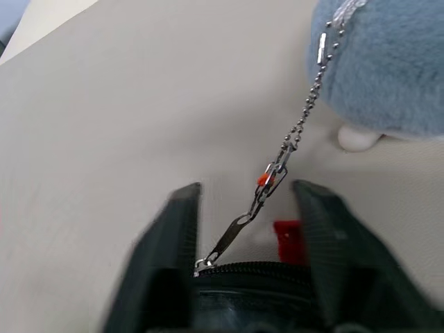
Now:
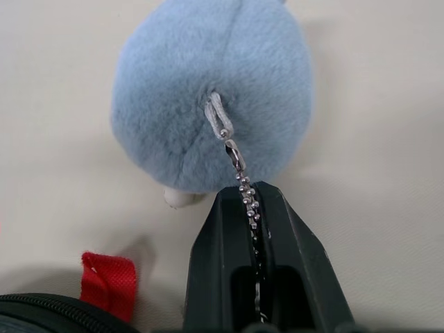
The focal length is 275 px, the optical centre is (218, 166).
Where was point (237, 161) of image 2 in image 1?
moved
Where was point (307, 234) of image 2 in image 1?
on the gripper
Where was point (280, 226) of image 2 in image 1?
on the gripper
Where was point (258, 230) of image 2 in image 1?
on the gripper
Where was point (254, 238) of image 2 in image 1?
on the gripper
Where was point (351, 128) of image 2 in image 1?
out of view
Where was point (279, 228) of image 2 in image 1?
on the gripper
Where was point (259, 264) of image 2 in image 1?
on the gripper
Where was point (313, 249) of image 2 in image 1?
on the gripper
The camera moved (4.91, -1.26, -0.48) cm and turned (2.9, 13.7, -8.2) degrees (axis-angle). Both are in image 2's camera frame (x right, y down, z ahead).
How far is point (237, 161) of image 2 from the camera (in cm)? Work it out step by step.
Same point in image 1: it moved, so can't triangulate
Depth by eye ~ 7.7 cm
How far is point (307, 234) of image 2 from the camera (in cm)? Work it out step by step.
Same point in image 1: it moves with the camera, so can't triangulate
Depth by eye ~ 6.8 cm
